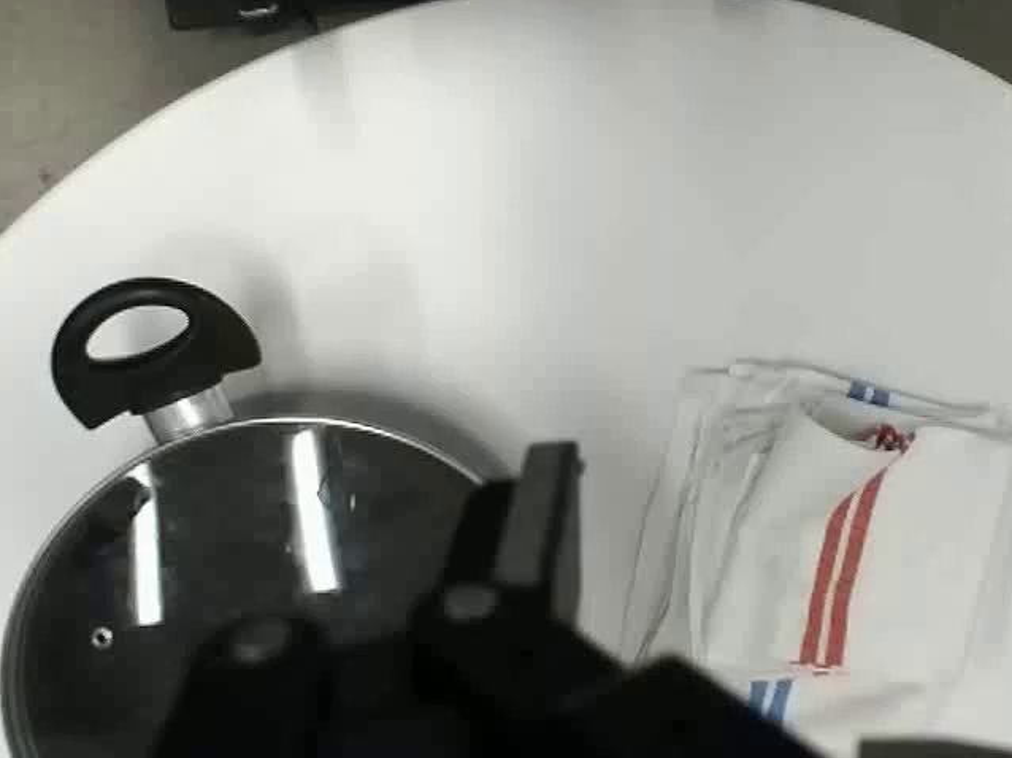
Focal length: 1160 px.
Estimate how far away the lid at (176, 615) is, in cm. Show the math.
Actual size ≈ 22.5 cm
Opposite edges: (11, 748), (398, 437)
Size in pixels = √((398 − 11)² + (748 − 437)²) = 496 px
Distance = focal length × actual size / size in pixels = 1160 × 22.5 / 496 = 52.6 cm
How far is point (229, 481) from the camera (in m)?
0.548
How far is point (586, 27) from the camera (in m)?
0.593
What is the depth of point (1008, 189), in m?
0.642
